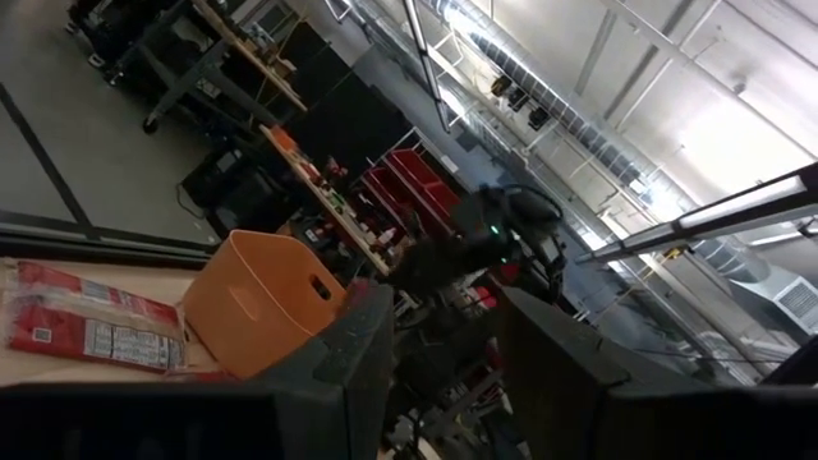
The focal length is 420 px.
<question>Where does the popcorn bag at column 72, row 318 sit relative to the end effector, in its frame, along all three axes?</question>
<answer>330 millimeters to the left, then 151 millimeters down, then 236 millimeters forward</answer>
